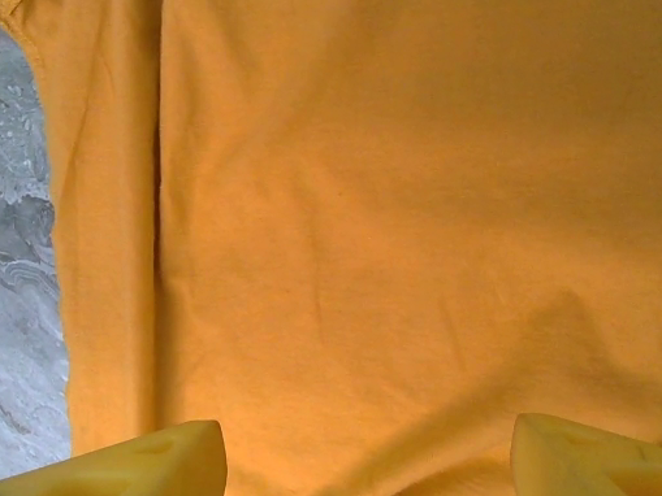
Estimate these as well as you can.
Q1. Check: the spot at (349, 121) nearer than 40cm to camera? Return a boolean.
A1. true

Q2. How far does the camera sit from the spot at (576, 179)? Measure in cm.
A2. approx. 14.3cm

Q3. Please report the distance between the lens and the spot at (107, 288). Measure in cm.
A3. approx. 24.7cm

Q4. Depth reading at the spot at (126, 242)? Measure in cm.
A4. approx. 21.9cm

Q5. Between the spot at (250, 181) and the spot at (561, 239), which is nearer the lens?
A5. the spot at (561, 239)

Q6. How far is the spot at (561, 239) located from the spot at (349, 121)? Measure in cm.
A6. approx. 7.9cm

